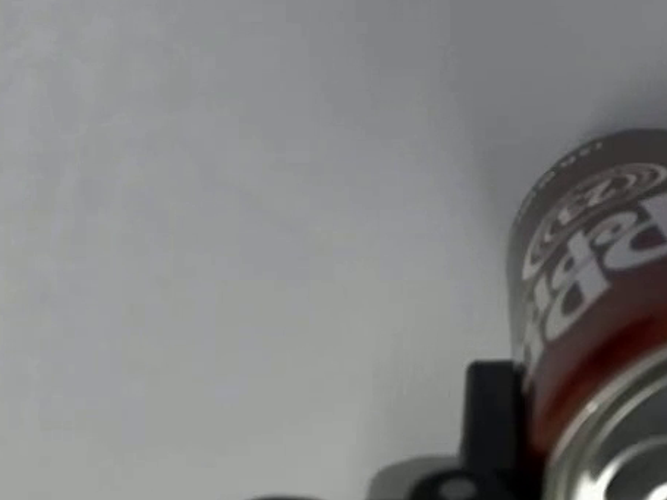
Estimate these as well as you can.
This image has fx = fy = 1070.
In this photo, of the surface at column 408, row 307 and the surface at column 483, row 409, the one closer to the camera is the surface at column 483, row 409.
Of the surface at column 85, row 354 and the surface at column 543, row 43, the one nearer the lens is the surface at column 543, row 43.
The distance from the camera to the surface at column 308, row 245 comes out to 0.25 metres.
